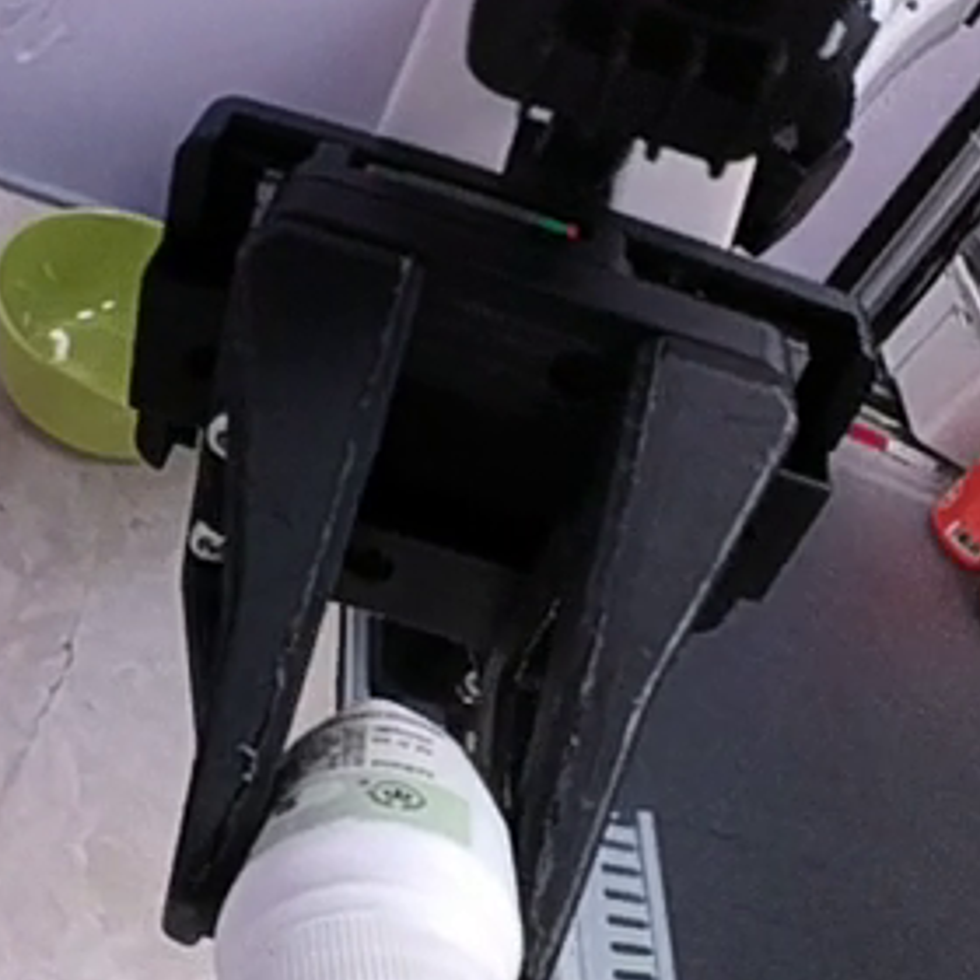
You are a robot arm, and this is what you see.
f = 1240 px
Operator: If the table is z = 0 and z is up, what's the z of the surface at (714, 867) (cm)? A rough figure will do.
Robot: 0
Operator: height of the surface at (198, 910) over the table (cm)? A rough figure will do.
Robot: 23
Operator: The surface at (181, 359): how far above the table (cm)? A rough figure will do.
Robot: 22
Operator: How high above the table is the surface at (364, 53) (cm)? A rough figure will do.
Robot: 9
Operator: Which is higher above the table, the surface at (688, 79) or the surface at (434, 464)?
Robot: surface at (688, 79)
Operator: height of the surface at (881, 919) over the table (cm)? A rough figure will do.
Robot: 0
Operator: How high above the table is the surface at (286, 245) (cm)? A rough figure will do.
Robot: 26
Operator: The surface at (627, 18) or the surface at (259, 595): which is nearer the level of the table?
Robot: surface at (259, 595)
